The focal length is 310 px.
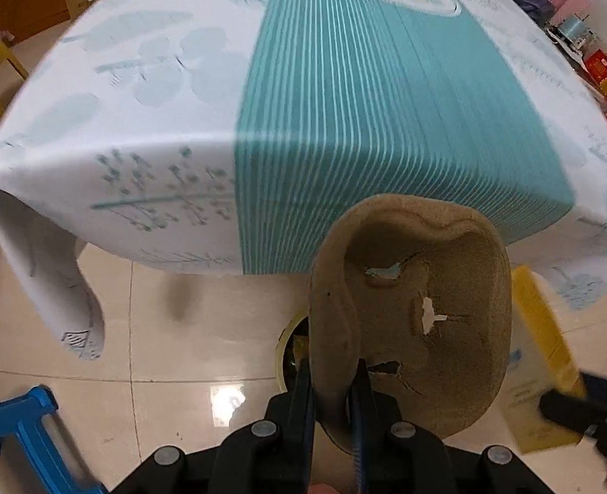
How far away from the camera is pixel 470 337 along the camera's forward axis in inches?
5.09

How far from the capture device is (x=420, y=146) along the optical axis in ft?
0.482

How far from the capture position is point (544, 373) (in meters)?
0.118

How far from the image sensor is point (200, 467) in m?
0.062

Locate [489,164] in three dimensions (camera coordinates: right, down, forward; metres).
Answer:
(0.104, -0.051, 0.153)

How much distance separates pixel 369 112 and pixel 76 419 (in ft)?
2.972

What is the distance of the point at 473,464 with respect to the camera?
5.6cm

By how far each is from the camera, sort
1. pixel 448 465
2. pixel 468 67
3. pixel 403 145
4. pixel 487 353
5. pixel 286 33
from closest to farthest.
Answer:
pixel 448 465 → pixel 487 353 → pixel 403 145 → pixel 286 33 → pixel 468 67

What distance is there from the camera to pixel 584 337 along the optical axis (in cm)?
88.3

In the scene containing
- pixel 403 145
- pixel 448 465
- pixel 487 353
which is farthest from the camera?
pixel 403 145

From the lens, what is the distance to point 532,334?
126mm

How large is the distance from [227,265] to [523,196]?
23.6 cm

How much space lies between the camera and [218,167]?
0.142m

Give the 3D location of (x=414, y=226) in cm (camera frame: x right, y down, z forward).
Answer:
(4.4, -0.9, 12.0)

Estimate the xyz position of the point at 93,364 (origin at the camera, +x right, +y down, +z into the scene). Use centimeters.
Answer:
(-54.5, 27.5, 63.1)

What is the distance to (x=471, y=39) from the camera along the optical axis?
0.732 feet

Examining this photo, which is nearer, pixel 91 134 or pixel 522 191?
pixel 91 134

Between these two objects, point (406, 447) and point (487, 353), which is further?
point (487, 353)

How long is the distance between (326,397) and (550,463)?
119.3 cm

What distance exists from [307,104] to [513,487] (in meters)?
0.166

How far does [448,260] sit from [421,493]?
0.381ft

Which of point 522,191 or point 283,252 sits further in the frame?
point 283,252

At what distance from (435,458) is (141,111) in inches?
7.06
